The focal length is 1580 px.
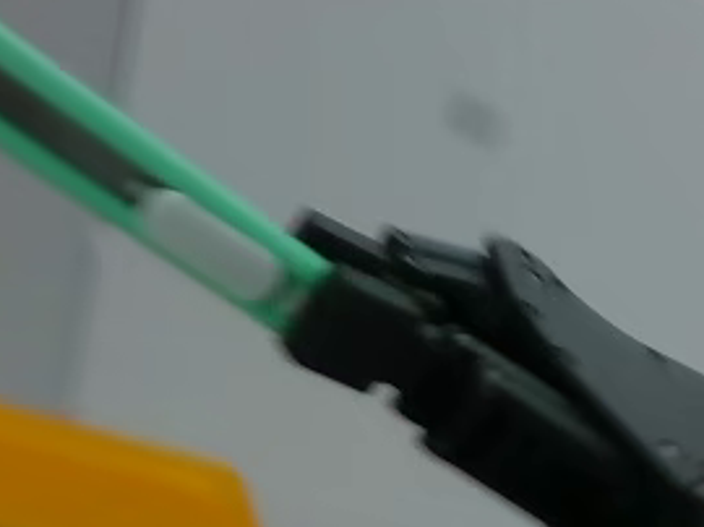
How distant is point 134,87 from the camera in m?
0.896

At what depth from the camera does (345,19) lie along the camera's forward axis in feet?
2.852

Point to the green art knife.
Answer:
(19, 87)

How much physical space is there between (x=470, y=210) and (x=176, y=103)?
0.577 ft

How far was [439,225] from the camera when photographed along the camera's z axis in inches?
34.02

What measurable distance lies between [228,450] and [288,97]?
20.0cm

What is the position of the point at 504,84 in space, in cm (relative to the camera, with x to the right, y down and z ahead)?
(7.9, -9.3, 85.3)

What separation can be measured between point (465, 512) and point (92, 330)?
0.237 meters

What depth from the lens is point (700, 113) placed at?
833mm

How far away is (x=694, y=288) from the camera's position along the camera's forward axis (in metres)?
0.837

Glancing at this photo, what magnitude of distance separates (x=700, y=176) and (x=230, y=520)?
389 mm

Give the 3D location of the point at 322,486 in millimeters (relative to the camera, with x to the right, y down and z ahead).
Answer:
(-16, 125, 884)

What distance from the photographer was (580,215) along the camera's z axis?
2.781 feet

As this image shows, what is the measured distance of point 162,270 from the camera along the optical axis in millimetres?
898

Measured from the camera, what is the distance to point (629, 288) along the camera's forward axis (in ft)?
2.769
